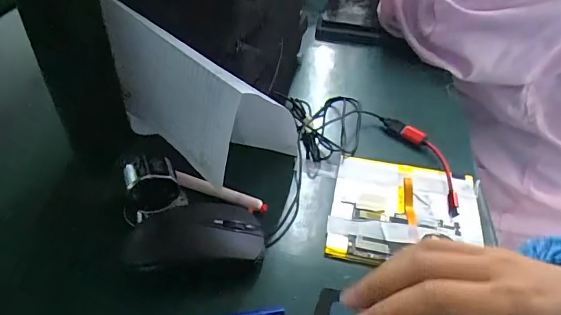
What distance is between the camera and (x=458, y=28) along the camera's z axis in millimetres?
572

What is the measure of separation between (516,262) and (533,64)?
486 millimetres

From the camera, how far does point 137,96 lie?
397mm

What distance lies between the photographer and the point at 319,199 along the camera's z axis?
0.404m

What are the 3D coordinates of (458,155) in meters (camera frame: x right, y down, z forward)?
(0.304, -0.003, 0.745)

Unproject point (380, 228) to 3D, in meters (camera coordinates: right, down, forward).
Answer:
(0.085, 0.061, 0.370)

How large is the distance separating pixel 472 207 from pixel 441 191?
0.030 m

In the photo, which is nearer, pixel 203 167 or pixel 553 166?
pixel 203 167

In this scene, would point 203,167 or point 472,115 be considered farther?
point 472,115

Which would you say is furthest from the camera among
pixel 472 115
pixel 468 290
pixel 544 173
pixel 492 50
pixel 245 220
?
pixel 544 173

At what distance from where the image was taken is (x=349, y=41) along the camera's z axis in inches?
25.63

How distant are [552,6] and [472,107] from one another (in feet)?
0.544

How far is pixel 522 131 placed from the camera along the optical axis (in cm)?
70.7

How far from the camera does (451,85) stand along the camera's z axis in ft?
2.034

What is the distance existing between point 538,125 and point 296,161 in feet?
1.553

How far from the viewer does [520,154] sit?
0.737m

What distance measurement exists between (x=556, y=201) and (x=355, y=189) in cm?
58.2

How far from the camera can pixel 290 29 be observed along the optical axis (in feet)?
1.938

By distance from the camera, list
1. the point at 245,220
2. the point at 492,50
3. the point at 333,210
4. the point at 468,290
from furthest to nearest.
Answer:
the point at 492,50, the point at 333,210, the point at 245,220, the point at 468,290

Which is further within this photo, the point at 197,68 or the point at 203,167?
the point at 203,167

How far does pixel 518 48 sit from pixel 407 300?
0.499 metres

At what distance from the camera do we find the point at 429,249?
229 millimetres

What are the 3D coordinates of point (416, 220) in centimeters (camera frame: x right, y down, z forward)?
(11.9, 5.5, 38.1)
